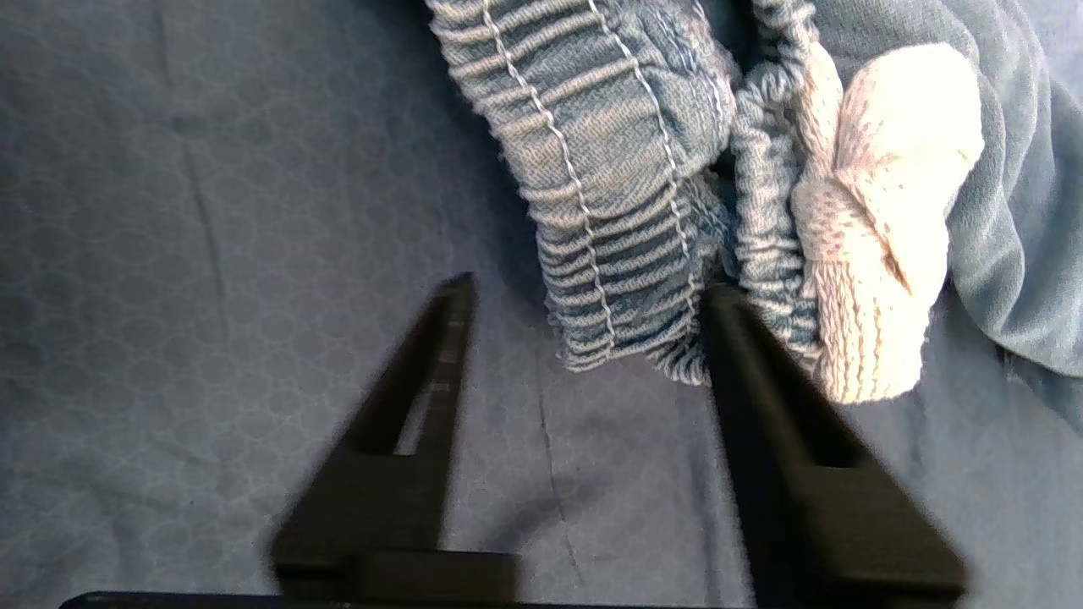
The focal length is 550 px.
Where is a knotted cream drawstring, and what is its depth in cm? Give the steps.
Pixel: (879, 227)
Endpoints: (886, 399), (888, 52)
Apparent span = √((888 - 886)² + (399 - 52)²) = 347 px
True span ≈ 8.2 cm
Distance = focal length · true span / apparent span = 550 · 8.2 / 347 = 13.0 cm
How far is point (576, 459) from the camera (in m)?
0.154
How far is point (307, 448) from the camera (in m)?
0.123
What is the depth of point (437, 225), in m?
0.136
